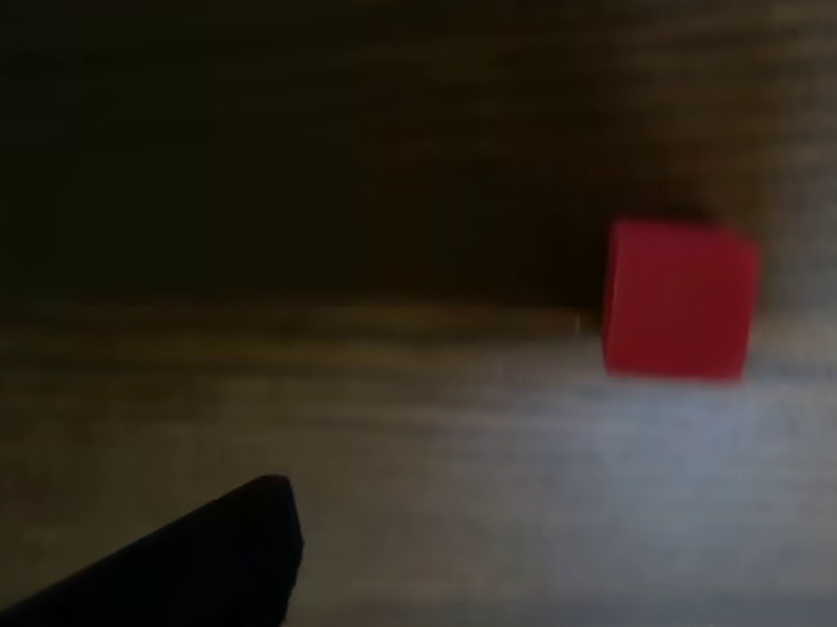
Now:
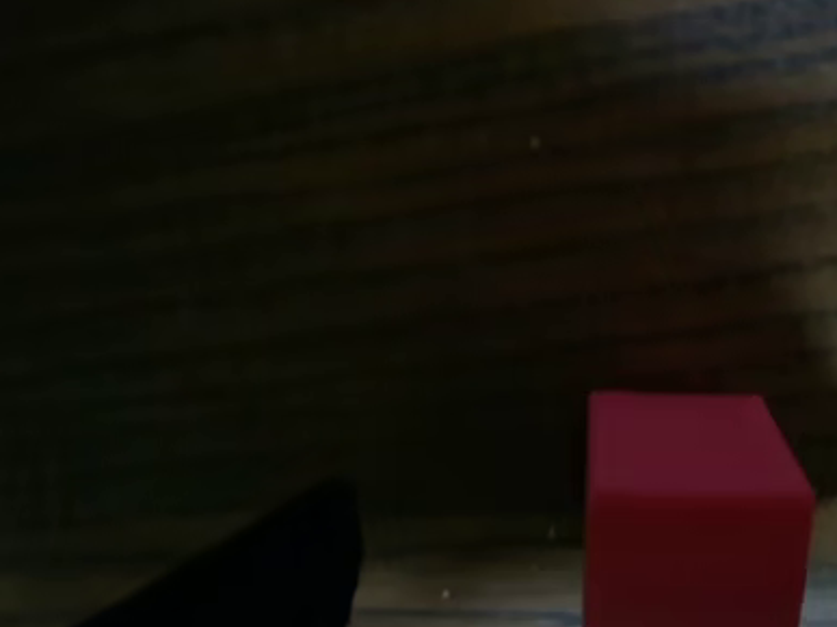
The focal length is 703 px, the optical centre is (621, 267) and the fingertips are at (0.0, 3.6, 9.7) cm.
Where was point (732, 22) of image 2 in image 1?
out of view
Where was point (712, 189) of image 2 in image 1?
[703, 85]
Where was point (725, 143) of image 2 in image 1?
[711, 54]
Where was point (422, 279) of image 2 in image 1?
[508, 132]
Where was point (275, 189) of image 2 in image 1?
[416, 63]
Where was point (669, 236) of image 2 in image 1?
[673, 115]
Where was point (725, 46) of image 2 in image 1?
out of view
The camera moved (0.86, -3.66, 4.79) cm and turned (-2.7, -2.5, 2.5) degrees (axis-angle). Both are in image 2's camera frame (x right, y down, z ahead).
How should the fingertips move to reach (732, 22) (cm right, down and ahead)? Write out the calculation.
In image 1: out of view, so can't triangulate
Depth by eye ≈ 9.5 cm
Right of the camera = (x − centre x) × depth ÷ focal length = (732 − 621) × 9.5 ÷ 703 = 1.5 cm
Down from the camera = (y − centre y) × depth ÷ focal length = (22 − 267) × 9.5 ÷ 703 = -3.3 cm
Offset = (right, down, depth) − fingertips = (1.5, -3.3, 9.5) − (0.0, 3.6, 9.7) = (1.5, -6.9, -0.2) cm
Between the fingers? no
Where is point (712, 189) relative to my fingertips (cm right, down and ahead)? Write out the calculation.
In image 1: (703, 85)
Lens distortion: small
Corrected for the turn = (703, 85) rotated by (2.7, 2.5, -2.5) degrees = (727, 44)
Shift in y = 44 − 189 = -145 px
Pixels from centre = 44 − 267 = -223 px
Depth = (focal length × move down − pixels from centre × move ahead) ÷ shift = (703 × (-3.66) − (-223) × 4.79) ÷ (-145) = (-2572.98 − (-1068.17)) ÷ (-145) = -1504.81 ÷ (-145) = 10.4 cm
Right of the camera = (x − centre x) × depth ÷ focal length = (712 − 621) × 10.4 ÷ 703 = 1.3 cm
Down from the camera = (y − centre y) × depth ÷ focal length = (189 − 267) × 10.4 ÷ 703 = -1.2 cm
Offset = (right, down, depth) − fingertips = (1.3, -1.2, 10.4) − (0.0, 3.6, 9.7) = (1.3, -4.8, 0.7) cm
Between the fingers? no
